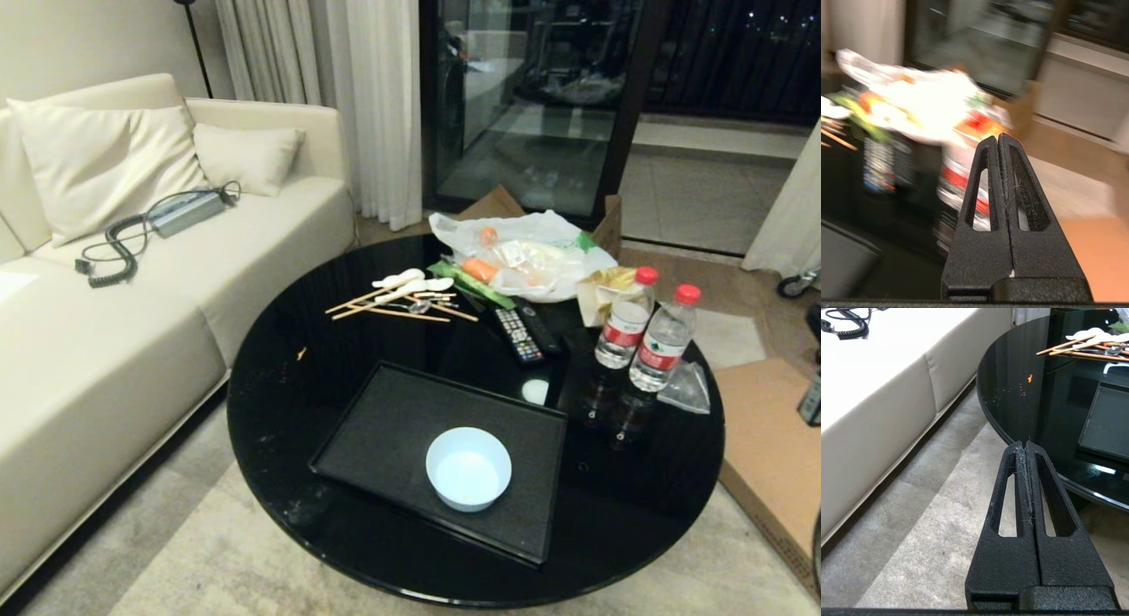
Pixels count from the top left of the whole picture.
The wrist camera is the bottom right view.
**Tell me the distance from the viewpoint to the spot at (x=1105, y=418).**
That's 57.4 cm.

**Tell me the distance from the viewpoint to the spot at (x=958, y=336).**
That's 113.3 cm.

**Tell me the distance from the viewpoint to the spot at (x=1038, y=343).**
That's 86.7 cm.

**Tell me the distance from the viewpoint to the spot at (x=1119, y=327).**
That's 86.6 cm.

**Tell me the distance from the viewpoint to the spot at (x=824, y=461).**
That's 70.5 cm.

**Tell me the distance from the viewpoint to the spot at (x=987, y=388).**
That's 70.2 cm.

